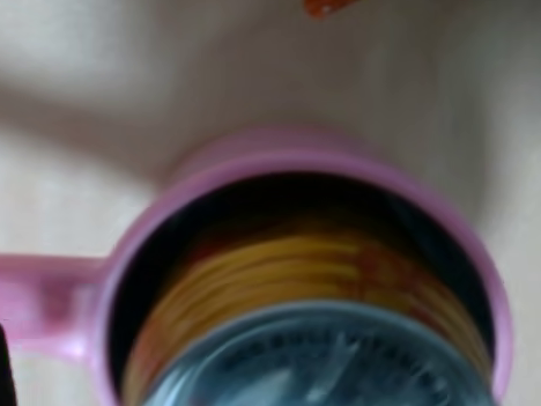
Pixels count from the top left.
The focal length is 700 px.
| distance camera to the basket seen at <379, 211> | no basket in this image |
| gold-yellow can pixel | <286, 272> |
